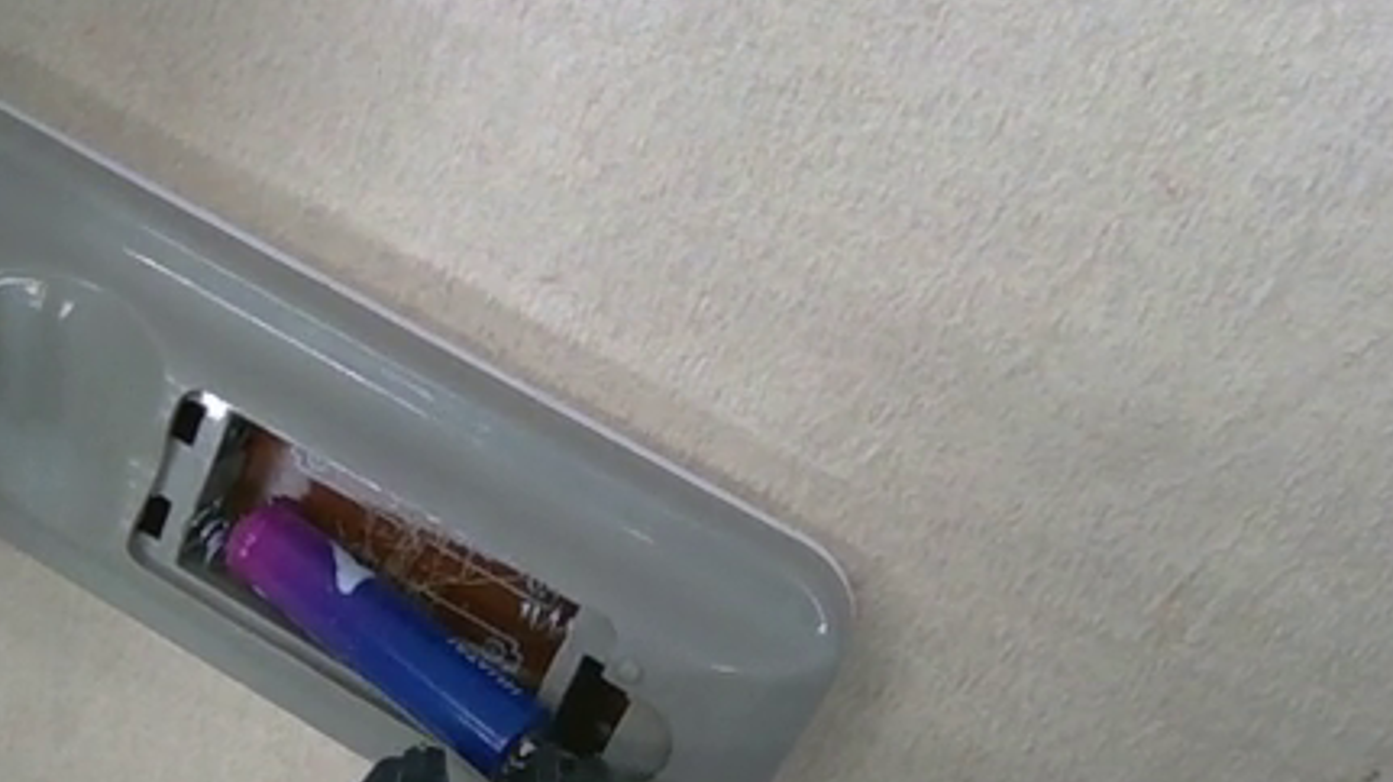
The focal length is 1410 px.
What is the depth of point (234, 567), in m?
0.165
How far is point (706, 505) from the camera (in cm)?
15.2
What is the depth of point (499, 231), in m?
0.165
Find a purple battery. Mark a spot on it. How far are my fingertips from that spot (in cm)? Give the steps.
Where the fingertips would meet: pixel (492, 769), depth ≈ 14.8 cm
Purple battery: pixel (289, 563), depth ≈ 16.0 cm
Forward = object depth - fingertip depth = 16.0 - 14.8 = 1.2 cm
Right of the fingertips ≈ -2.3 cm
Down from the fingertips ≈ -2.1 cm
Distance = √(forward² + right² + down²) = √(1.2² + (-2.3)² + (-2.1)²) = 3.3 cm
